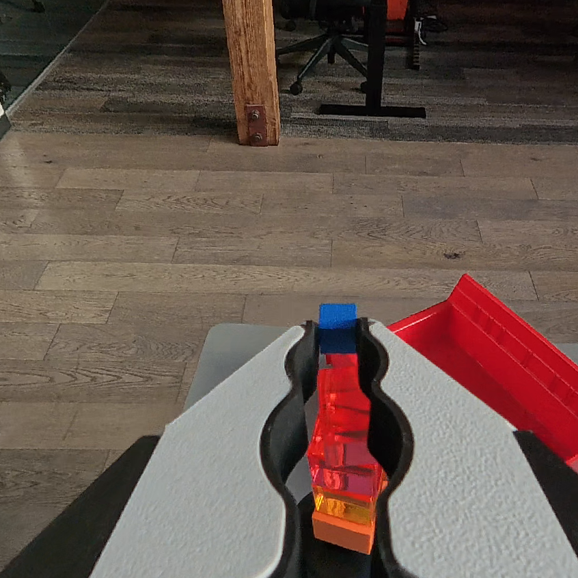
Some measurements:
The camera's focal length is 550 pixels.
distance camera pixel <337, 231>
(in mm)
~2278 millimeters.
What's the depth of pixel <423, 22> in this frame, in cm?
~410.4 centimeters.
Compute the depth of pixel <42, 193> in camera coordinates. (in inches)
~101.4 inches.
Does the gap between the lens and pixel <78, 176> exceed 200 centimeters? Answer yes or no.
Yes.
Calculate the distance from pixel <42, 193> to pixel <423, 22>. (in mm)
~2901 millimeters.
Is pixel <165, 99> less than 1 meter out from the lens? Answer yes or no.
No.
